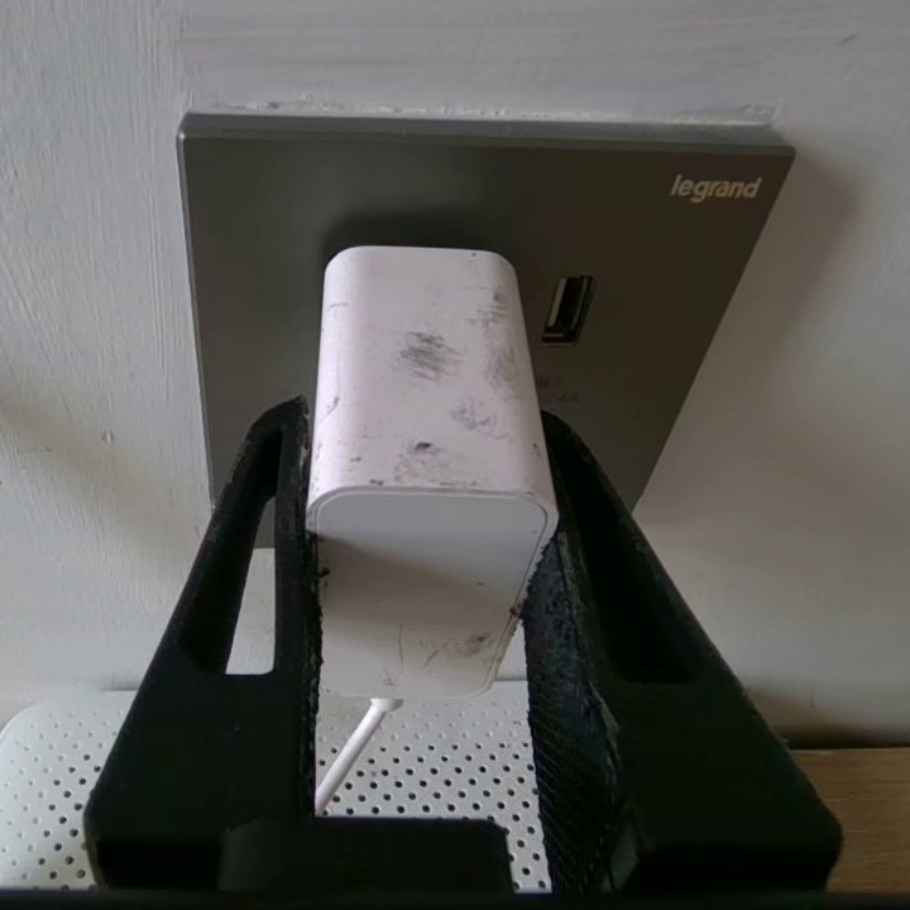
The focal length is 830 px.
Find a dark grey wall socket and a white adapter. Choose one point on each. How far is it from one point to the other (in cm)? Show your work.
Dark grey wall socket: pixel (666, 291), depth ~ 13.1 cm
White adapter: pixel (432, 381), depth ~ 10.6 cm
Offset in the image plane ~ 4.4 cm
Depth offset = 13.1 - 10.6 = 2.5 cm
Total distance = sqrt(offset in the image plane**2 + depth offset**2) = sqrt(4.4**2 + 2.5**2) = 5.1 cm
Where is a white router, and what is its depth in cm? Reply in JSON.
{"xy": [60, 785], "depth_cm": 20.1}
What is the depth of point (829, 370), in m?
0.15
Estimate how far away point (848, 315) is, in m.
0.15
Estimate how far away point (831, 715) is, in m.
0.25
